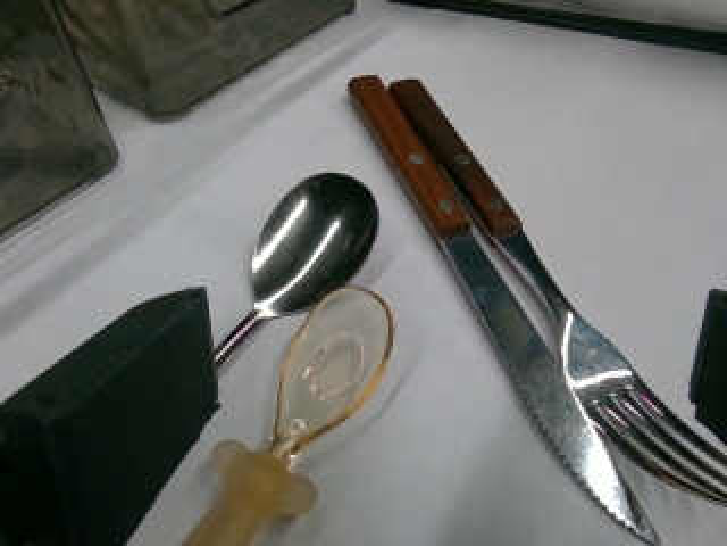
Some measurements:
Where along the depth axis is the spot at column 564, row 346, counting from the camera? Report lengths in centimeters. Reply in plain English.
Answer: Relative to the camera, the spot at column 564, row 346 sits at a depth of 15.0 centimeters.
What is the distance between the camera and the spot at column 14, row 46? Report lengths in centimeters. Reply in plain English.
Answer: By my estimate, the spot at column 14, row 46 is 15.0 centimeters from the camera.
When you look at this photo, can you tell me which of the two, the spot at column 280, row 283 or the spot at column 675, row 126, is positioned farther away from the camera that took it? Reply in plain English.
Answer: Of the pair the spot at column 280, row 283 and the spot at column 675, row 126, the one farther out is the spot at column 675, row 126.
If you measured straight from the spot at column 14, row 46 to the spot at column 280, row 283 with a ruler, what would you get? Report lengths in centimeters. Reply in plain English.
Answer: The straight-line distance between the spot at column 14, row 46 and the spot at column 280, row 283 is 10.0 centimeters.
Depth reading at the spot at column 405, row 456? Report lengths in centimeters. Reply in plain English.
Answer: Relative to the camera, the spot at column 405, row 456 sits at a depth of 13.1 centimeters.
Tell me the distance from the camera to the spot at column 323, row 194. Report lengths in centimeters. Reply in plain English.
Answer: The spot at column 323, row 194 has a depth from the camera of 16.5 centimeters.
